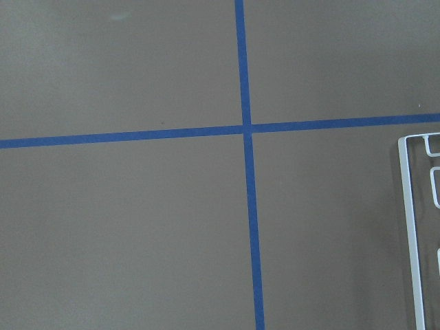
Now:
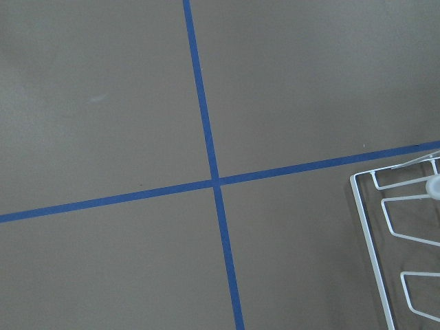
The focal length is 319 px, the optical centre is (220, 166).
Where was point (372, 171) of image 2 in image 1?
[426, 135]
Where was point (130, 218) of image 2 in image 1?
[148, 159]
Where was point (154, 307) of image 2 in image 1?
[167, 256]
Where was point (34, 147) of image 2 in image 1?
[43, 66]
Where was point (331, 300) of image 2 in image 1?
[358, 268]
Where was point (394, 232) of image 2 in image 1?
[439, 205]
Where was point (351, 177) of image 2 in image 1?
[400, 139]
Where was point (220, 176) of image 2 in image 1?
[252, 122]
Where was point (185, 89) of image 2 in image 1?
[223, 17]
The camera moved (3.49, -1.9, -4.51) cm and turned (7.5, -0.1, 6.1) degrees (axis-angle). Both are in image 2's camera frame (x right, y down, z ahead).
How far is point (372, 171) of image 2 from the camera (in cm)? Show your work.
Match in image 1: (426, 135)
Lens distortion: small
Corrected for the turn = (426, 135) rotated by (-7.5, 0.1, -6.1) degrees = (423, 155)
Disparity in x = 423 - 372 = 51 px
Pixels from centre = 423 - 220 = 203 px
Depth = (focal length · move right - pixels from centre · move ahead) / disparity = (319 · 3.49 - 203 · (-4.51)) / 51 = (1113.31 - (-915.53)) / 51 = 2028.84 / 51 = 39.8 cm
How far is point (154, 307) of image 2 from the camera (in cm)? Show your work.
Match in image 1: (167, 256)
Lens distortion: small
Corrected for the turn = (167, 256) rotated by (-7.5, 0.1, -6.1) degrees = (178, 308)
Disparity in x = 178 - 154 = 24 px
Pixels from centre = 178 - 220 = -42 px
Depth = (focal length · move right - pixels from centre · move ahead) / disparity = (319 · 3.49 - (-42) · (-4.51)) / 24 = (1113.31 - 189.42) / 24 = 923.89 / 24 = 38.5 cm
